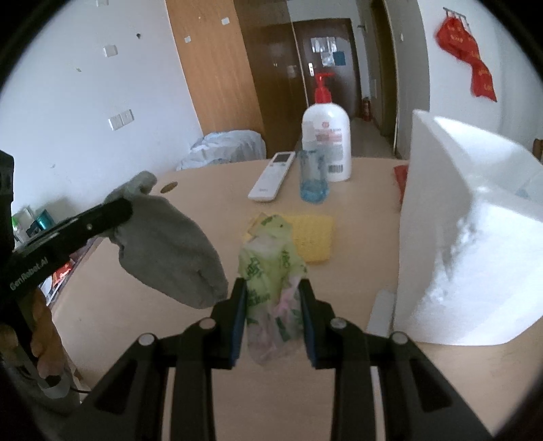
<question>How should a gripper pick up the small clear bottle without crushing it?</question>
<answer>Gently, around its sides</answer>
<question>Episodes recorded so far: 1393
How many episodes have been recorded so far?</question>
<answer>1393 episodes</answer>
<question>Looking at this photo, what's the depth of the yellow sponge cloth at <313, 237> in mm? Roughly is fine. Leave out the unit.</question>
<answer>255</answer>
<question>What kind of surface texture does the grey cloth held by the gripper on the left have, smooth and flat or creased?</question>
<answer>Creased</answer>
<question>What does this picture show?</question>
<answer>Black gripper arms work over a tabletop holding a grey cloth, a crumpled clear wrapper, a pump bottle and a few other household items, with a door in the background.</answer>
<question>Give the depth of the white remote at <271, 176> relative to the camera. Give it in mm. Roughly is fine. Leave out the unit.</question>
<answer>387</answer>
